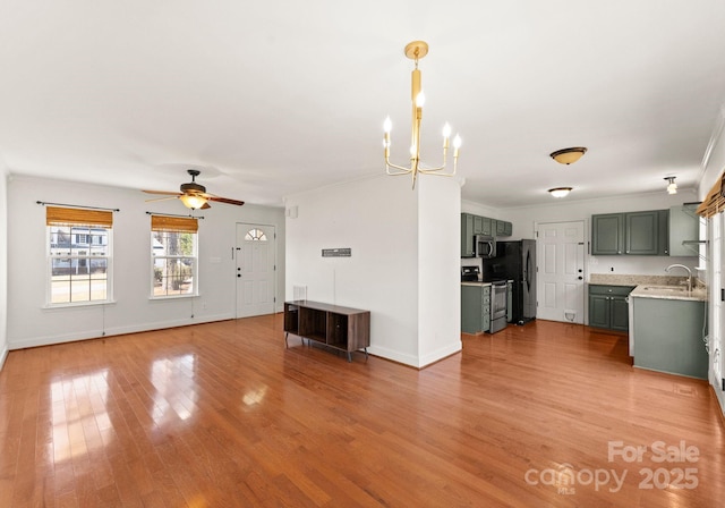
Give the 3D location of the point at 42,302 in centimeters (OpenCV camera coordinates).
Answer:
(-489, 74, 512)

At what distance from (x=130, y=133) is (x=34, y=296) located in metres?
3.83

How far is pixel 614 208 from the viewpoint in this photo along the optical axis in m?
6.45

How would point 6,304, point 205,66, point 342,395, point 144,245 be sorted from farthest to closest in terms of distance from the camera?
point 144,245 → point 6,304 → point 342,395 → point 205,66

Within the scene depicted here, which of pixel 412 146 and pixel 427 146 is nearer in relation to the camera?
pixel 412 146

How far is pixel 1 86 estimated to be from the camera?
228cm

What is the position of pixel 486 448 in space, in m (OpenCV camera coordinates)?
(0.90, 1.41, 2.44)

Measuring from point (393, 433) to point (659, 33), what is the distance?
2987 mm

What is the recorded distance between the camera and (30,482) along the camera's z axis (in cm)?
209

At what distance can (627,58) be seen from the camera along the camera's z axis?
1935 millimetres

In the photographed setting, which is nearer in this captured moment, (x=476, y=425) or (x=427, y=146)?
(x=476, y=425)

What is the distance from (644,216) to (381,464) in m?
6.44

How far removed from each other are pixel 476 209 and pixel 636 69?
17.2 feet

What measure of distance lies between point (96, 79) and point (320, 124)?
5.07 feet

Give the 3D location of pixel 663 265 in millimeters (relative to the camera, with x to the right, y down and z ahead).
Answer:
(5409, 214, 6035)

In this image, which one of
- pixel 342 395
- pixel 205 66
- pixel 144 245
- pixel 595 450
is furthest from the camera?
pixel 144 245

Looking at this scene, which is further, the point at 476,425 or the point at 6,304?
the point at 6,304

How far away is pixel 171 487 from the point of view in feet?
6.70

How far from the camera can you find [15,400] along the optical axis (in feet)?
10.6

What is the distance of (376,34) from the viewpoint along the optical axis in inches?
68.1

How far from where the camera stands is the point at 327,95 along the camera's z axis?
2395 millimetres

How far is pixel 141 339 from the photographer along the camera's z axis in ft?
18.3

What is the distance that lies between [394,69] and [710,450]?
3447mm
